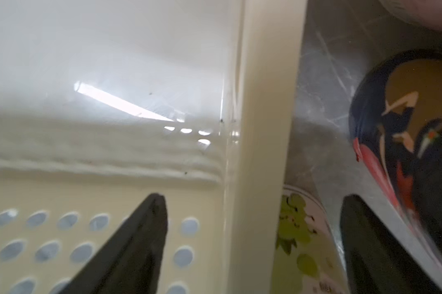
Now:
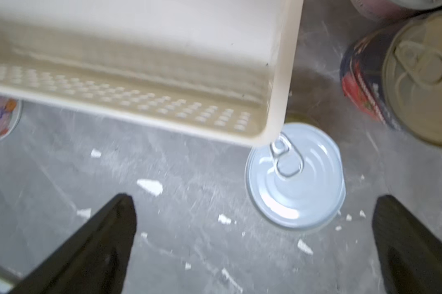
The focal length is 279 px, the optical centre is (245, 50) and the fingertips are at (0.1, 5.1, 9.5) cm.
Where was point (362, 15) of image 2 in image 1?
[396, 18]
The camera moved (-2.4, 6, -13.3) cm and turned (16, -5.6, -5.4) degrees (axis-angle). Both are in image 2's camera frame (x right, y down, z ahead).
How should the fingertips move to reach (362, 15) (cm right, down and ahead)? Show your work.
In image 1: (396, 18)
Lens distortion: small
Corrected for the turn = (396, 18) rotated by (-16, 5.6, 5.4) degrees = (435, 114)
Shift in y = 114 - 15 = 99 px
Pixels from centre = 114 - 50 = 64 px
Depth = (focal length * move down - pixels from centre * move ahead) / shift = (279 * 6 - 64 * (-13.3)) / 99 = (1674 - (-851.2)) / 99 = 2525.2 / 99 = 25.5 cm
Right of the camera ≈ 10.7 cm
Down from the camera ≈ -3.0 cm
From the fingertips = (right, down, depth) - fingertips = (10.7, -3.0, 25.5) - (0.1, 5.1, 9.5) = (10.6, -8.1, 16.0) cm
If I closed now, would that point be between the fingertips? no
